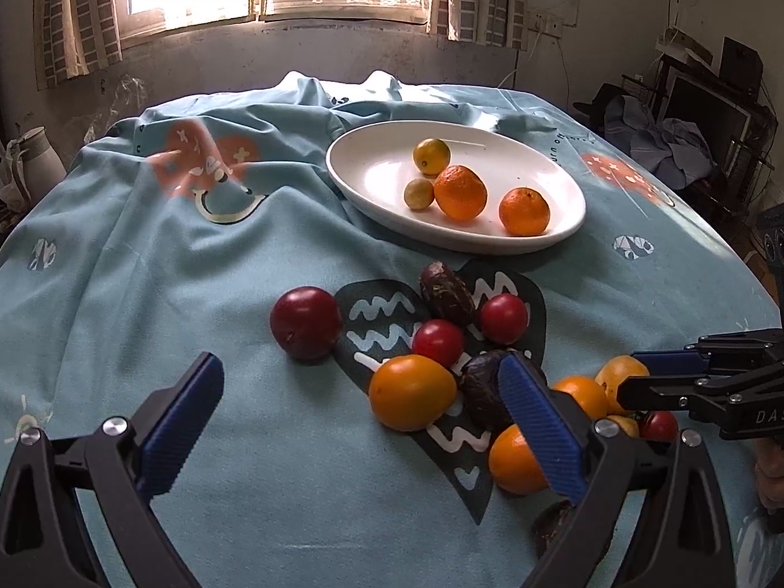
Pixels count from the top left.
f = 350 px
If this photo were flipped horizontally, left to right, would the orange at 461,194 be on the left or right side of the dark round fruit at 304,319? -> Left.
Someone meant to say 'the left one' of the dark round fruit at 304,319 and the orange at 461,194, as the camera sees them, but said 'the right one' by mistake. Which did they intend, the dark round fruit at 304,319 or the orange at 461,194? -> The dark round fruit.
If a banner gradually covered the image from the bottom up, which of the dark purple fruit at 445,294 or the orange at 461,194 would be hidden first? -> The dark purple fruit.
